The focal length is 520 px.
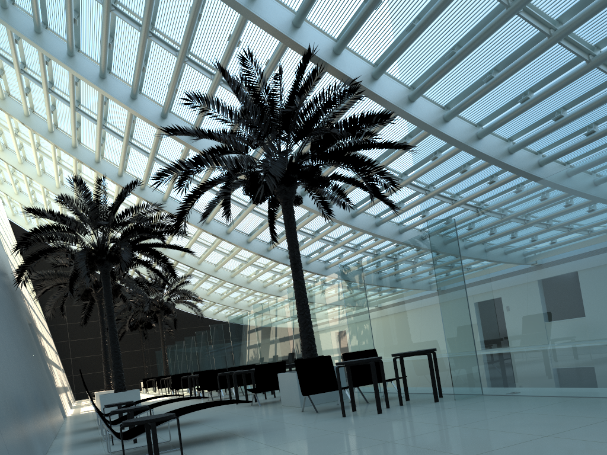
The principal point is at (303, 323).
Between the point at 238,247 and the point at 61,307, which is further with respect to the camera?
the point at 238,247

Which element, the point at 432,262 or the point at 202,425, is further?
the point at 202,425

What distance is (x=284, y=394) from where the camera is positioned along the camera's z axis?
1016 centimetres

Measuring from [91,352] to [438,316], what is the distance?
33.4 m

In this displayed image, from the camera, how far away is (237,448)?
19.4ft

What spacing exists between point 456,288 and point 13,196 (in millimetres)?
30190

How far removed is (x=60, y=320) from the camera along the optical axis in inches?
1428

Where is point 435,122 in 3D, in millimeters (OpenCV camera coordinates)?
(2924, -4451, 11456)

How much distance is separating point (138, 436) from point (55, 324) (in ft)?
110

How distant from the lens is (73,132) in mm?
18787

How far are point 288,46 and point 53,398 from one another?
1075 centimetres

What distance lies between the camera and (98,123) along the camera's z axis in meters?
17.3

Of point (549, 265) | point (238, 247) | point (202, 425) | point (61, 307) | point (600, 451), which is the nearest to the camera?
point (600, 451)

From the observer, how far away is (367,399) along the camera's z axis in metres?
9.35

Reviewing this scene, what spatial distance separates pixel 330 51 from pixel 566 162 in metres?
6.72

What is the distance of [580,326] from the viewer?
5979mm

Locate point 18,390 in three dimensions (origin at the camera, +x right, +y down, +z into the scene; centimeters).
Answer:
(-405, 94, 733)

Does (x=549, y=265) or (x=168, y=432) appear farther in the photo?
(x=168, y=432)

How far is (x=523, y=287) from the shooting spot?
6674 mm

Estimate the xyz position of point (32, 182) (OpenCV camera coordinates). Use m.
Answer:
(-14.56, -7.60, 27.75)

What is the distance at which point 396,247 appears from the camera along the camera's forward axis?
9.17m

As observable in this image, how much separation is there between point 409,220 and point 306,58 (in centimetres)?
909

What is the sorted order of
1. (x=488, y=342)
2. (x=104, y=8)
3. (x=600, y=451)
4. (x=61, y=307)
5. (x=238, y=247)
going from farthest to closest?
1. (x=238, y=247)
2. (x=61, y=307)
3. (x=104, y=8)
4. (x=488, y=342)
5. (x=600, y=451)
